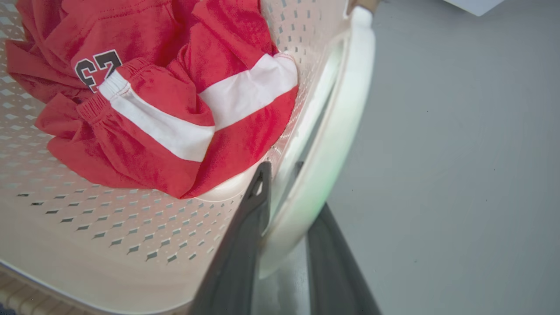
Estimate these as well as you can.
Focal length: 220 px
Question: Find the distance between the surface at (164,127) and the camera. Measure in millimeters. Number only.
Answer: 168

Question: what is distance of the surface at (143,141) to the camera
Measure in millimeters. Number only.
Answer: 169

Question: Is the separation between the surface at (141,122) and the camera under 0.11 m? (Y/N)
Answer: N

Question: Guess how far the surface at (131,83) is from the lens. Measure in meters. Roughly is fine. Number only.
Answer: 0.17

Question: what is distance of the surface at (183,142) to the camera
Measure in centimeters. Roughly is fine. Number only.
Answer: 17

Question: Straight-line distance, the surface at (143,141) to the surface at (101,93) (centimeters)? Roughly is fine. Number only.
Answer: 5

